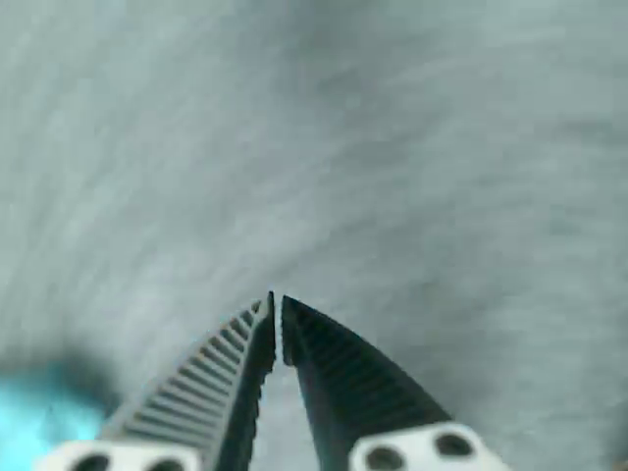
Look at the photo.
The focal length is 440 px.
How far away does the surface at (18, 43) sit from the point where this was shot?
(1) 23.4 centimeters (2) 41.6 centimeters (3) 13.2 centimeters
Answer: (1)
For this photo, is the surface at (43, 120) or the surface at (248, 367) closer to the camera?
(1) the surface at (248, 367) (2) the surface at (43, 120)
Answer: (1)
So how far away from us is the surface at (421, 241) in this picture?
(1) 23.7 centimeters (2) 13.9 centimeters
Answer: (1)
